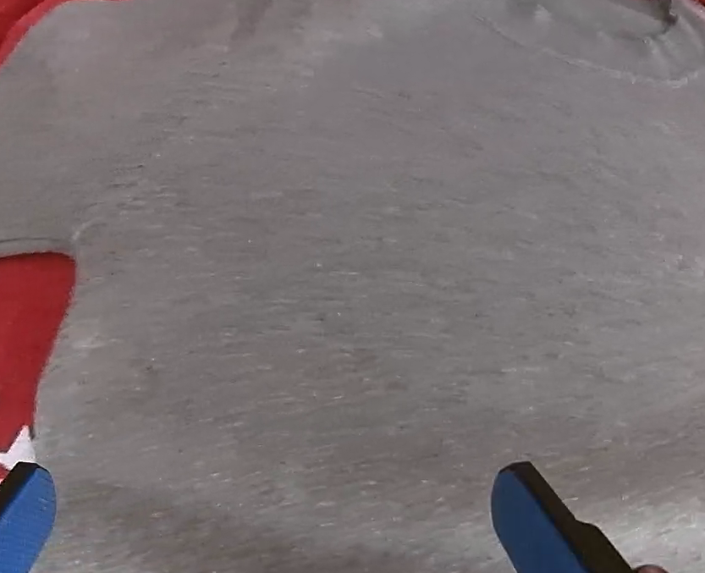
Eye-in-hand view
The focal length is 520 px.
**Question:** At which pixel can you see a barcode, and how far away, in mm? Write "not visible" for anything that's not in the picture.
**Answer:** not visible

